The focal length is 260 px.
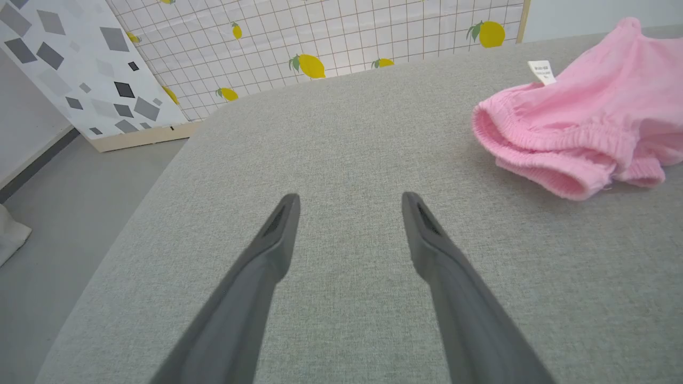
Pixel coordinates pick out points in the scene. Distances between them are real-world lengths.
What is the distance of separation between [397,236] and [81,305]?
0.30 meters

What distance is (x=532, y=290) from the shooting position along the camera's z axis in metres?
0.15

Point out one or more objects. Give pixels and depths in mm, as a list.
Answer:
- garment (598, 117): 158 mm
- waistband (544, 154): 174 mm
- lemon-print grid panel (320, 32): 827 mm

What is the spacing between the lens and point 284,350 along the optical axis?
0.534 ft

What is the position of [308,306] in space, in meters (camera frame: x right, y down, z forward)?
(-0.022, 0.084, 0.176)

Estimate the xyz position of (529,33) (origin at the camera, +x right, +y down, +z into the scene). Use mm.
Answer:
(693, -545, 929)

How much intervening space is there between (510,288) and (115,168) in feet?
4.86

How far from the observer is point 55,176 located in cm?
123.7

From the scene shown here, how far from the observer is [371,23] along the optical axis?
0.81 m

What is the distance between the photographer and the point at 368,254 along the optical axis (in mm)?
191

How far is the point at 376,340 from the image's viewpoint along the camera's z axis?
0.16m

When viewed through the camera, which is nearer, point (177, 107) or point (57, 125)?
point (177, 107)

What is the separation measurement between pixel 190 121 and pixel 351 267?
1150 millimetres

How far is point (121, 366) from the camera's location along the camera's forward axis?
0.18m

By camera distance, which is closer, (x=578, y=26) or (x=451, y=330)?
(x=451, y=330)

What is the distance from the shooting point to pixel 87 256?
2.601 feet

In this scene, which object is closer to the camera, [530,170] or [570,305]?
[570,305]

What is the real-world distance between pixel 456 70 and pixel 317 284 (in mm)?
326
